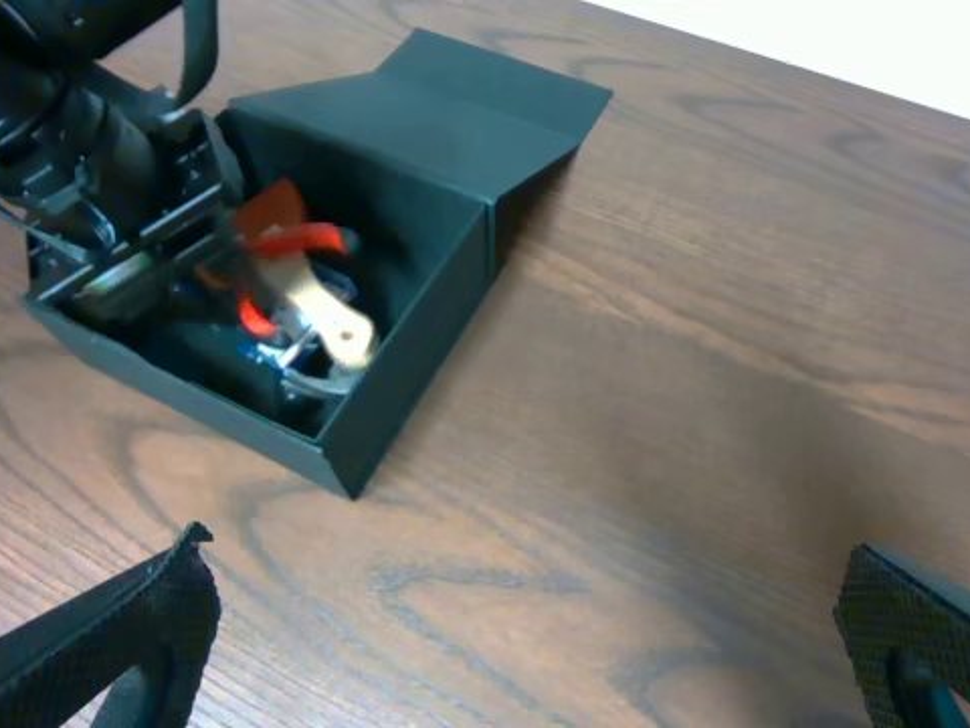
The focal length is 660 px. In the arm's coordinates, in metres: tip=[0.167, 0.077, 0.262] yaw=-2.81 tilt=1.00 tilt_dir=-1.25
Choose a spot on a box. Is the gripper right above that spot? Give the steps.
Box: at (413, 144)
Spot straight below the gripper: below the picture
Error right in the picture ≈ -0.072 m
Error up in the picture ≈ 0.344 m
Picture right, in the arm's axes = (cos(yaw), sin(yaw)) = (cos(-2.81), sin(-2.81)) = (-0.946, -0.326)
Picture up, in the arm's axes = (-sin(yaw), cos(yaw)) = (0.326, -0.946)
Move = error right × picture right + error up × picture up = -0.072 × (-0.946, -0.326) + 0.344 × (0.326, -0.946) = (0.180, -0.302) m
Target = tip + move = (0.167, 0.077) + (0.180, -0.302) = (0.347, -0.225) m
Distance to move = √(0.180² + (-0.302)²) = 0.352 m
Lined up (within 0.02 m)? 0.352 ≥ 0.02, so no
